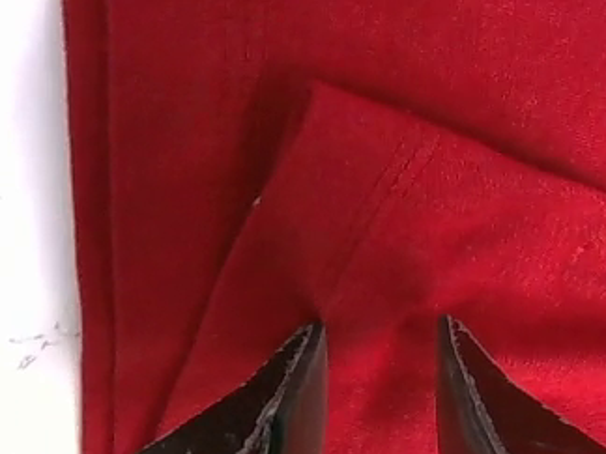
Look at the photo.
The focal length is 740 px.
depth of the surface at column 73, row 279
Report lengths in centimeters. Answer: 13 centimeters.
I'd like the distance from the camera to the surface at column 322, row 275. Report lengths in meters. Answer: 0.14 meters.
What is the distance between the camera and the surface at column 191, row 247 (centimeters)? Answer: 14 centimeters.
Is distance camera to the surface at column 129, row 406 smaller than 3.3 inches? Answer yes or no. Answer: No.
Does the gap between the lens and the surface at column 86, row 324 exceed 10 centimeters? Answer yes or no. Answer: Yes.
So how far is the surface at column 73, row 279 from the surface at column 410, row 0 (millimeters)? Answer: 76 millimeters.
